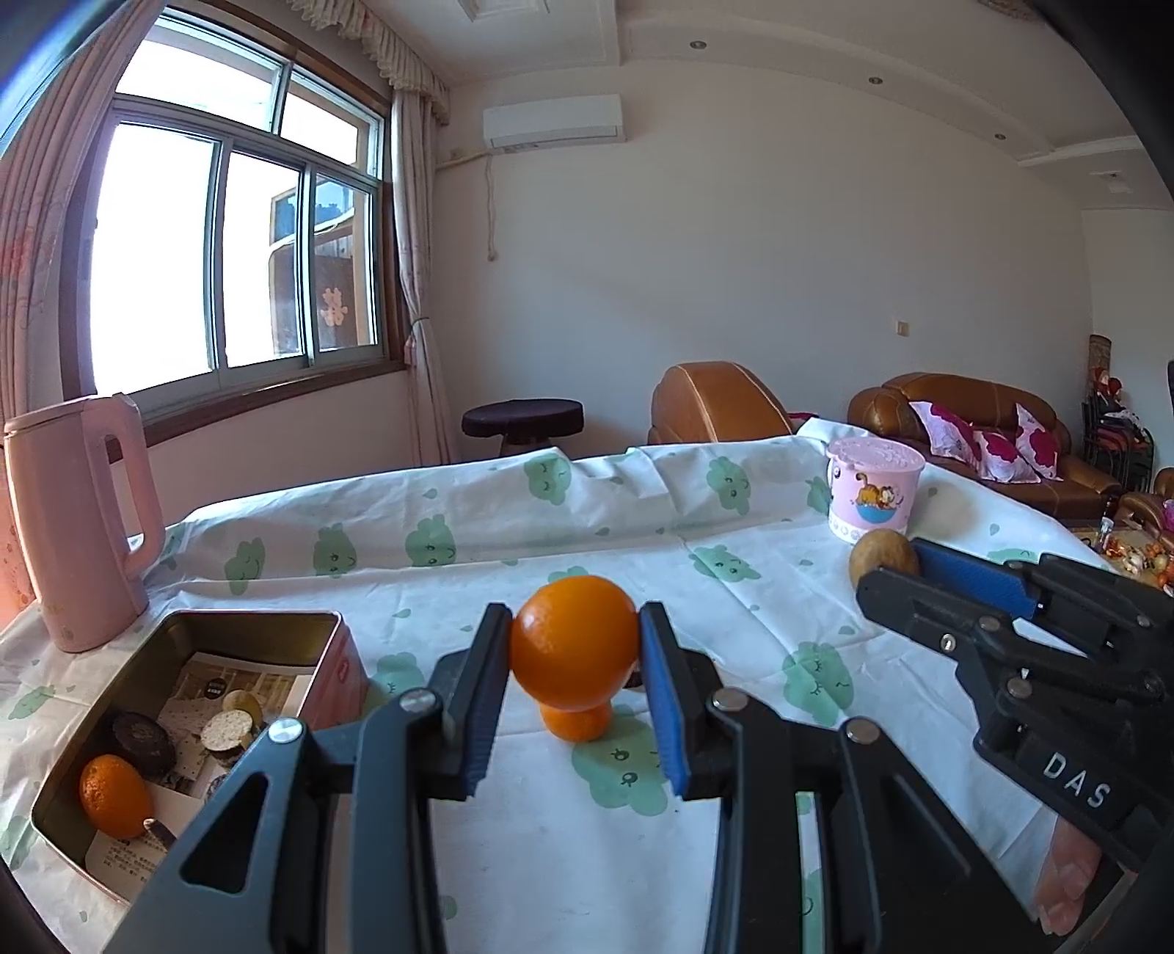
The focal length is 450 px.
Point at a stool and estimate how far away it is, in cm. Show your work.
Pixel: (527, 422)
Endpoints: (467, 435), (583, 413)
Apparent span = √((583 − 467)² + (435 − 413)²) = 118 px
Real span ≈ 55.0 cm
Depth = focal length × real span ÷ apparent span = 450 × 55.0 ÷ 118 = 209.7 cm
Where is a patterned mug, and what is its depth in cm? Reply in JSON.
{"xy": [874, 475], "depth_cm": 32.7}
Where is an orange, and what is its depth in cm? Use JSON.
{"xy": [577, 634], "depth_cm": 10.9}
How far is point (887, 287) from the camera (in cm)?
199.7
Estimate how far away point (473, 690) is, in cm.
8.1
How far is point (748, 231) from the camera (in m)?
2.038
